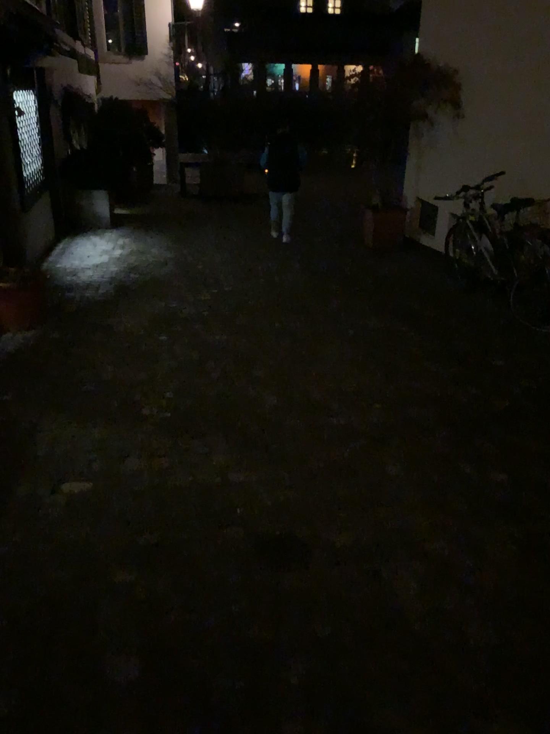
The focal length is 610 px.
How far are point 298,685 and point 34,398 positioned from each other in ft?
7.33

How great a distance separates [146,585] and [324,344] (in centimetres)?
261

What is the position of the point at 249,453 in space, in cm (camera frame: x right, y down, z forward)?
(-11, 42, 275)

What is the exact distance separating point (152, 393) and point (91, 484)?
96 centimetres

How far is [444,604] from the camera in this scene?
6.12 feet

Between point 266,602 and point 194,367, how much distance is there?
2.06m

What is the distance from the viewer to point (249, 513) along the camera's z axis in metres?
2.30

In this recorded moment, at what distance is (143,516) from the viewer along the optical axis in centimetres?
225

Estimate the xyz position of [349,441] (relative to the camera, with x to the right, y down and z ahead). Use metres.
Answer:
(0.36, 0.39, 2.89)

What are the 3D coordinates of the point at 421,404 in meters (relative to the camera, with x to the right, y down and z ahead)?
(0.81, 0.25, 3.35)

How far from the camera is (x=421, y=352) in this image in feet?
13.8

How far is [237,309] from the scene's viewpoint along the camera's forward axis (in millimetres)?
4992

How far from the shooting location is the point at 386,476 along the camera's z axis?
8.50 ft

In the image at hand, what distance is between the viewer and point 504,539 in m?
2.18

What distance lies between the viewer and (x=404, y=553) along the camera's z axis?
2090mm

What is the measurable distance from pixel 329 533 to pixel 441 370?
199 cm

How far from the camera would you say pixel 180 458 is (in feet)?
8.77
